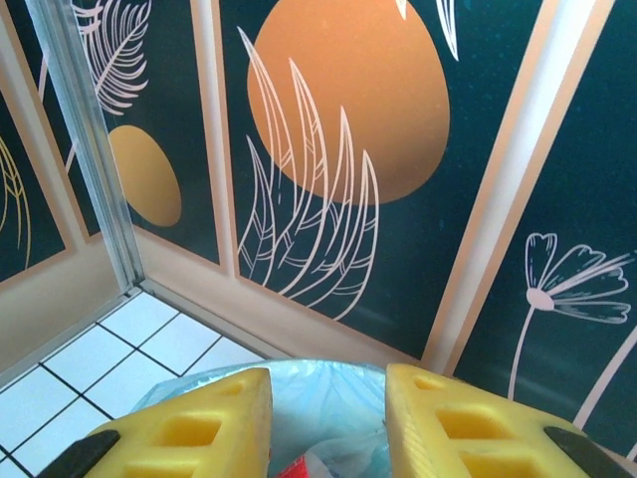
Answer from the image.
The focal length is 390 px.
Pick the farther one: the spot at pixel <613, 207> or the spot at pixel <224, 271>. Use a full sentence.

Between the spot at pixel <613, 207> and the spot at pixel <224, 271>, the one lying at greater depth is the spot at pixel <224, 271>.

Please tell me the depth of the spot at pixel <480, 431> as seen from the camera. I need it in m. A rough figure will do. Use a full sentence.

Measured from the camera, the spot at pixel <480, 431> is 0.07 meters away.

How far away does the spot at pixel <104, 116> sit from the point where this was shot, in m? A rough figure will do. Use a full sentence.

The camera's distance to the spot at pixel <104, 116> comes out to 0.61 meters.

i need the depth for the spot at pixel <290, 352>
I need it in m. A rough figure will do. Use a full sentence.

The camera is separated from the spot at pixel <290, 352> by 0.67 meters.

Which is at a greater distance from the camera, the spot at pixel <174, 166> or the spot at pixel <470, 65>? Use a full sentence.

When the spot at pixel <174, 166> and the spot at pixel <470, 65> are compared by camera distance, the farther is the spot at pixel <174, 166>.

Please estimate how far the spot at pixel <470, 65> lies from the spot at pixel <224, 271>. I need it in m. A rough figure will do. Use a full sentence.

The distance from the spot at pixel <470, 65> to the spot at pixel <224, 271> is 0.48 meters.

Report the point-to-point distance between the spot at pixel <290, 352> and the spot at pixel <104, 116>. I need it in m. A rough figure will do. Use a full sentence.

The 3D distance between the spot at pixel <290, 352> and the spot at pixel <104, 116> comes to 0.49 meters.

